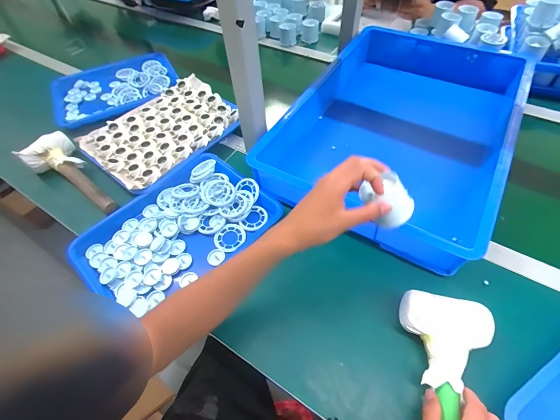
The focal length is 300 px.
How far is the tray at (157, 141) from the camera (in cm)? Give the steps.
Edges: (102, 168), (220, 96)
Actual span ≈ 33.2 cm
Span in the image = √((220 − 102)² + (168 − 96)²) = 138 px
Depth = focal length × actual span / span in the image = 300 × 33.2 / 138 = 72.2 cm
